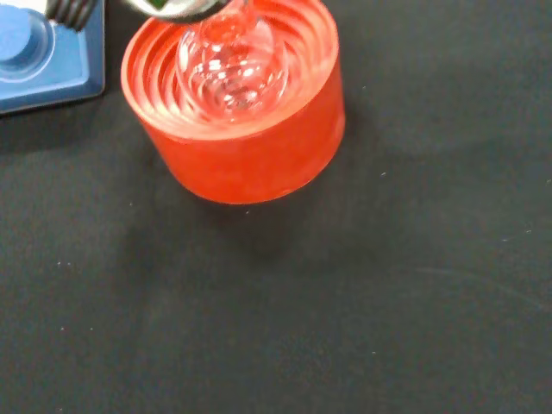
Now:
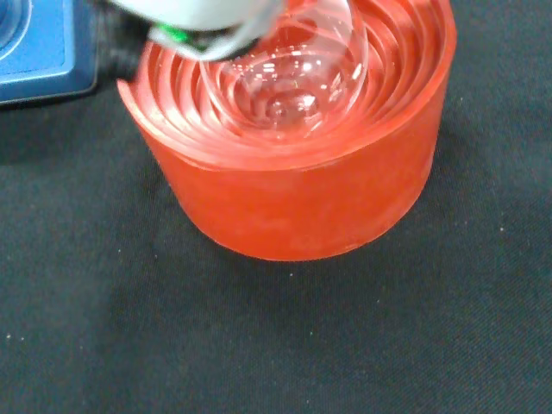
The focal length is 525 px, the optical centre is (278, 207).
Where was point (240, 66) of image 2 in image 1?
[204, 74]
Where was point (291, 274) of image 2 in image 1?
[247, 212]
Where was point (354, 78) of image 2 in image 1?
[279, 79]
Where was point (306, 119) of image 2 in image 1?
[252, 107]
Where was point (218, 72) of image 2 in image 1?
[190, 79]
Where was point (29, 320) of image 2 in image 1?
[73, 252]
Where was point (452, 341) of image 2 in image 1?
[349, 245]
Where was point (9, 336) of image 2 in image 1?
[59, 263]
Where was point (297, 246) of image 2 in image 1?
[249, 192]
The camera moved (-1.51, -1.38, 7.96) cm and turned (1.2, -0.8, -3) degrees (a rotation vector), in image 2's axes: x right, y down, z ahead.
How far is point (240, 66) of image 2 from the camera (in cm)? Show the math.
Same point in image 1: (204, 74)
Lens distortion: small
With the camera's turn undone = (204, 74) rotated by (-1.2, 0.8, 3) degrees = (219, 82)
Parallax in x = 219 - 240 = -21 px
Pixels from centre = 219 - 278 = -59 px
Depth = (focal length · move right - pixels from centre · move ahead) / parallax = (525 · (-1.51) - (-59) · 7.96) / (-21) = (-792.75 - (-469.64)) / (-21) = -323.11 / (-21) = 15.4 cm
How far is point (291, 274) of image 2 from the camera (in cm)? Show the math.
Same point in image 1: (247, 212)
Lens distortion: small
With the camera's turn undone = (247, 212) rotated by (-1.2, 0.8, 3) degrees = (254, 222)
Parallax in y = 222 - 274 = -52 px
Pixels from centre = 222 - 207 = 15 px
Depth = (focal length · move down - pixels from centre · move ahead) / parallax = (525 · (-1.38) - 15 · 7.96) / (-52) = (-724.5 - 119.4) / (-52) = -843.9 / (-52) = 16.2 cm
